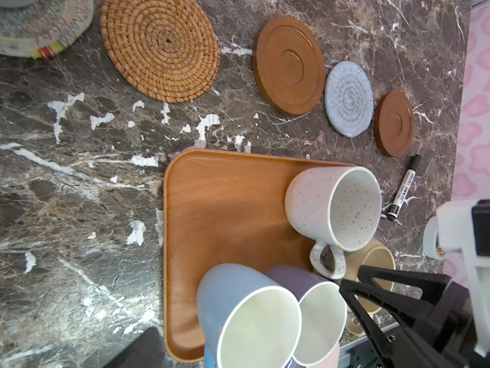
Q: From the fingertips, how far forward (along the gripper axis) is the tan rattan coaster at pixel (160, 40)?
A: 21.4 centimetres
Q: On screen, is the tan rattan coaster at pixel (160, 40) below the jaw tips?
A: No
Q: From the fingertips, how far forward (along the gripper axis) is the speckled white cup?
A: 22.4 centimetres
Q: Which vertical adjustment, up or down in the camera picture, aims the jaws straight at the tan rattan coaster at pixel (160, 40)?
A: Up
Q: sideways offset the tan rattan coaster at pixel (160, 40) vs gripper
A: 11.2 centimetres left
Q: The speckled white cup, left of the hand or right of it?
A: Right
